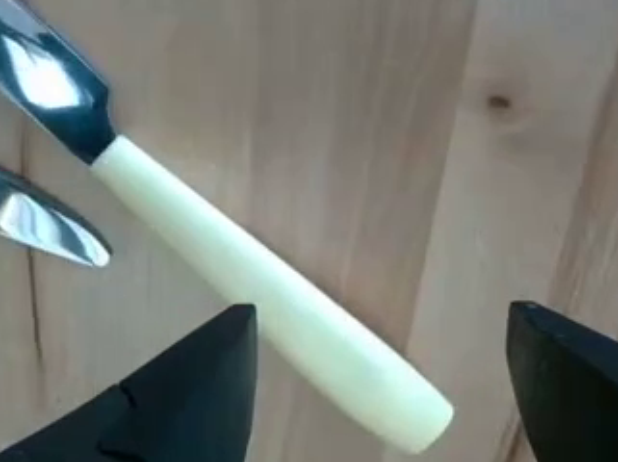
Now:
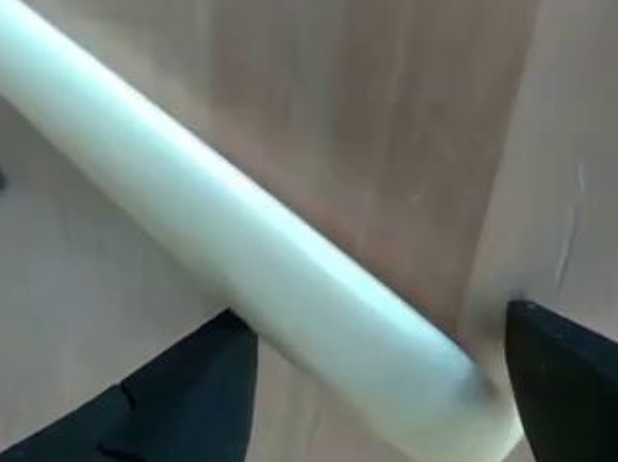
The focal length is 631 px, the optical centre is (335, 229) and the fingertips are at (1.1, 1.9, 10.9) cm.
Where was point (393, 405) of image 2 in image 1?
[360, 396]
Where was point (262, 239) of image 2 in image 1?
[277, 287]
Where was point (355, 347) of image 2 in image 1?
[336, 356]
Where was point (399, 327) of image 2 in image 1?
[362, 341]
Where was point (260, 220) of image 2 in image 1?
[276, 275]
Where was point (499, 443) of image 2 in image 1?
[439, 423]
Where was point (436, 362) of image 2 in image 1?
[388, 364]
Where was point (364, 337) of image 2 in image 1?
[338, 347]
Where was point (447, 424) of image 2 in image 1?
[398, 410]
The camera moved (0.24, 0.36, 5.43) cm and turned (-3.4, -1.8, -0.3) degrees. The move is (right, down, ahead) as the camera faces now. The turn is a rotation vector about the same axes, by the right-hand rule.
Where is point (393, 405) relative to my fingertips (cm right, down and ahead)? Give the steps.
Same point in image 1: (360, 396)
Lens distortion: small
Corrected for the turn = (360, 396) rotated by (3.4, 1.8, 0.3) degrees = (379, 357)
Disparity in y = 357 - 405 = -48 px
Pixels from centre = 357 - 229 = 128 px
Depth = (focal length · move down - pixels from centre · move ahead) / disparity = (631 · 0.36 - 128 · 5.43) / (-48) = (227.16 - 695.04) / (-48) = -467.88 / (-48) = 9.7 cm
Right of the camera = (x - centre x) · depth / focal length = (393 - 335) · 9.7 / 631 = 0.9 cm
Down from the camera = (y - centre y) · depth / focal length = (405 - 229) · 9.7 / 631 = 2.7 cm
From the fingertips = (right, down, depth) - fingertips = (0.9, 2.7, 9.7) - (1.1, 1.9, 10.9) = (-0.2, 0.8, -1.2) cm
Would the fingertips close on that exact spot? yes
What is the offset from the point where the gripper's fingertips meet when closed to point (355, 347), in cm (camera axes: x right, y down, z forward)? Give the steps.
Same point in image 1: (336, 356)
Lens distortion: small
Corrected for the turn = (336, 356) rotated by (3.4, 1.8, 0.3) degrees = (355, 318)
Disparity in y = 318 - 347 = -29 px
Pixels from centre = 318 - 229 = 89 px
Depth = (focal length · move down - pixels from centre · move ahead) / disparity = (631 · 0.36 - 89 · 5.43) / (-29) = (227.16 - 483.27) / (-29) = -256.11 / (-29) = 8.8 cm
Right of the camera = (x - centre x) · depth / focal length = (355 - 335) · 8.8 / 631 = 0.3 cm
Down from the camera = (y - centre y) · depth / focal length = (347 - 229) · 8.8 / 631 = 1.6 cm
From the fingertips = (right, down, depth) - fingertips = (0.3, 1.6, 8.8) - (1.1, 1.9, 10.9) = (-0.8, -0.3, -2.1) cm
Would the fingertips close on that exact spot? yes
